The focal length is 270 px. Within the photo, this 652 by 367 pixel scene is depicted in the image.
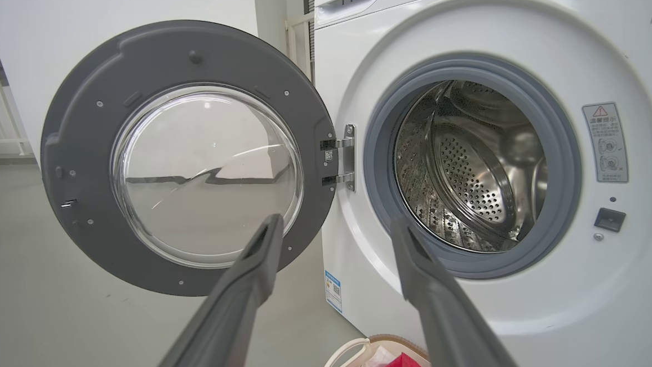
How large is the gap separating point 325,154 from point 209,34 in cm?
27.3

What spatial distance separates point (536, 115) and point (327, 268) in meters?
0.57

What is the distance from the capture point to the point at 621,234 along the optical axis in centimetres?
26.7

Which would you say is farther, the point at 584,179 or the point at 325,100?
the point at 325,100

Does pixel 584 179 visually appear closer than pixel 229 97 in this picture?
Yes

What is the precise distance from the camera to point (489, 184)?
0.69 m

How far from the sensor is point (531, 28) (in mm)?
279

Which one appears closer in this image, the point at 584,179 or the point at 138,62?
the point at 584,179

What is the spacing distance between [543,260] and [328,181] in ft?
1.20

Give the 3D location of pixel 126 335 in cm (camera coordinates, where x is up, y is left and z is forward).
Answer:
(-40.5, 53.1, 70.6)

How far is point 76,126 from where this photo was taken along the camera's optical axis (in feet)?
1.15

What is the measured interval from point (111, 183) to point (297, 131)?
0.29 meters

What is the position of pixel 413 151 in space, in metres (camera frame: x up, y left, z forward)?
(0.088, -0.233, 0.730)

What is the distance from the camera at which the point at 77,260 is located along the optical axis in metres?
1.01

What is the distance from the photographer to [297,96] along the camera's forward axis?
46.5 centimetres

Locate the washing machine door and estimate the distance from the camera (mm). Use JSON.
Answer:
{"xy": [85, 146], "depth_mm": 360}

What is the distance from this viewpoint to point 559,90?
0.28 m

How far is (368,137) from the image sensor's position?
509 millimetres
